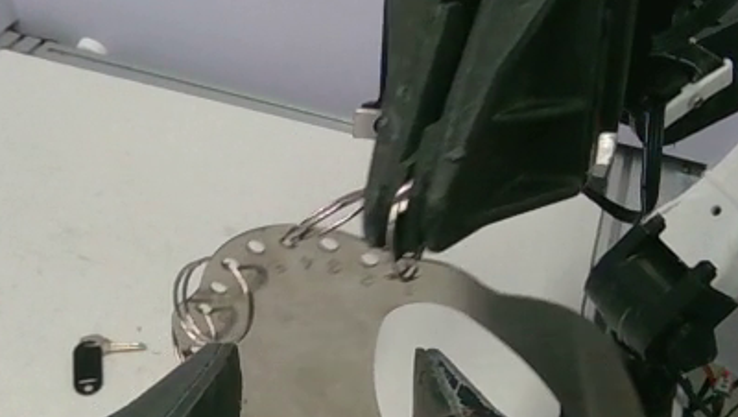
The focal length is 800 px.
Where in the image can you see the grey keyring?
(312, 353)

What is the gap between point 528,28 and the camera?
0.190 meters

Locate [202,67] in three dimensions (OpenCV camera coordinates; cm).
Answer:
(-19.8, -16.5, 95.6)

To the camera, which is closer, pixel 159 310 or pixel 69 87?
pixel 159 310

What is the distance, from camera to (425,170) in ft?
0.575

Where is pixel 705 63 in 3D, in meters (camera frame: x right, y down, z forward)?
(0.133, -0.057, 0.323)

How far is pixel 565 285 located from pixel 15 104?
604mm

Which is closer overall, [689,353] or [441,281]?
[441,281]

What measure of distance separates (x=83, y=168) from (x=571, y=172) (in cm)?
65.5

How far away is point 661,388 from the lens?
567 millimetres

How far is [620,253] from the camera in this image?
541 mm

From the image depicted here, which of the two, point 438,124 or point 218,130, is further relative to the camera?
point 218,130

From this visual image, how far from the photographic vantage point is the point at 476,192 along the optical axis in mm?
186

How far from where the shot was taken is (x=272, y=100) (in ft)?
2.969

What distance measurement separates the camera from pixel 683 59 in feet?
1.042

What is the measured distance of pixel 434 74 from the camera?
19.0 centimetres

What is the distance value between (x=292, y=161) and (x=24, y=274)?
27.8cm

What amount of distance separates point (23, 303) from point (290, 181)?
273mm
